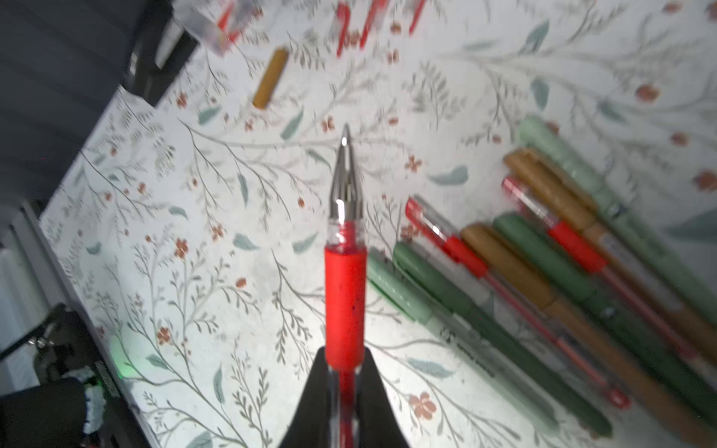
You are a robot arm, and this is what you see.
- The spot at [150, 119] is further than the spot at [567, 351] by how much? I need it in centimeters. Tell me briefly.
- 16.5cm more distance.
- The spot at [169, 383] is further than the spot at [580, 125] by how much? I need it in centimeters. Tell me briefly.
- 6.5cm more distance.
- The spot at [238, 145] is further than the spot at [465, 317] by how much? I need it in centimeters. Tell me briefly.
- 9.8cm more distance.
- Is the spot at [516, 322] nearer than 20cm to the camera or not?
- yes
